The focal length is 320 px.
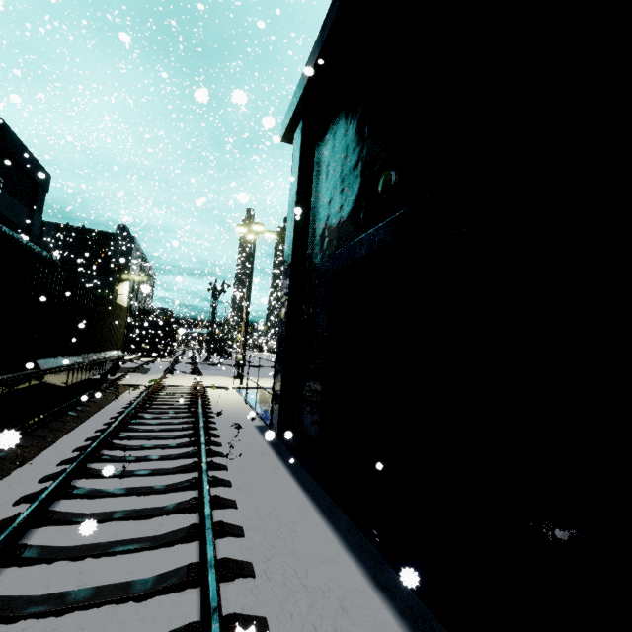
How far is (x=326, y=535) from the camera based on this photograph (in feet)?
14.7

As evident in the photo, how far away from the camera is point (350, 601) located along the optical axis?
10.9 feet

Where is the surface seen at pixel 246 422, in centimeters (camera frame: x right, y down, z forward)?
(-238, 363, 1080)

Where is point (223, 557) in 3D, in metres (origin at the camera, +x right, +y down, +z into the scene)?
(-1.00, 2.61, 3.41)

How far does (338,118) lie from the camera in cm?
866

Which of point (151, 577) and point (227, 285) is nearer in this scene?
point (151, 577)

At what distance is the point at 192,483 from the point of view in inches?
209

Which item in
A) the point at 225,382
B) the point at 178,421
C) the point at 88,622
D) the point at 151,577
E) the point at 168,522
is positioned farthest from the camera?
the point at 225,382

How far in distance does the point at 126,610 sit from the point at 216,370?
29.6 metres

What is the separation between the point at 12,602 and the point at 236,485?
3134mm

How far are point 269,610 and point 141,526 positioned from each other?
2.24 metres

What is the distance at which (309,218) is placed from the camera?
33.0 feet

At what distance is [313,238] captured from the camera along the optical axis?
9539 millimetres

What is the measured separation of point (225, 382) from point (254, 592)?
58.1 ft

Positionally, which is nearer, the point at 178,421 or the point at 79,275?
the point at 178,421

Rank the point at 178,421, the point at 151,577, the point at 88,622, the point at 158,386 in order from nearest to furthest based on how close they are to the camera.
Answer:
the point at 88,622 → the point at 151,577 → the point at 178,421 → the point at 158,386

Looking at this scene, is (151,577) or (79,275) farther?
(79,275)

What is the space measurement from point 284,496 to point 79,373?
963 cm

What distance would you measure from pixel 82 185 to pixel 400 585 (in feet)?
52.4

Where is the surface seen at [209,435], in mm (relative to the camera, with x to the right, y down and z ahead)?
(-2787, 3150, 8297)

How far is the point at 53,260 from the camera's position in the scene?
15.7 metres

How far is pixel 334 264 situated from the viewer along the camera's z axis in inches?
309

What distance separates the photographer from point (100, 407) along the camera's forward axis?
11367 millimetres
